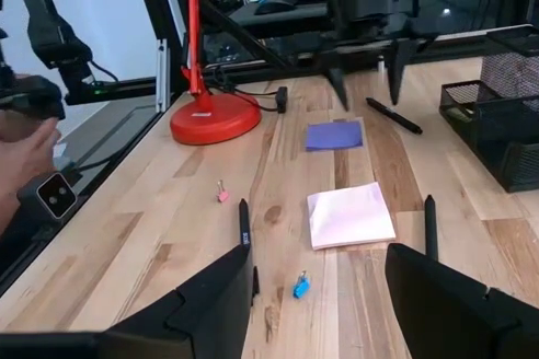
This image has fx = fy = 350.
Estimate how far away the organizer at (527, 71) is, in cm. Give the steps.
Physical size ≈ 9.0 cm
Opposite edges: (530, 26), (530, 95)
Size in pixels = 95 - 26 = 69 px
Distance = focal length × physical size / size in pixels = 350 × 9.0 / 69 = 45.7 cm
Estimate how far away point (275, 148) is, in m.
0.495
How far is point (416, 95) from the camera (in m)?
0.572
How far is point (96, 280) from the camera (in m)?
0.334
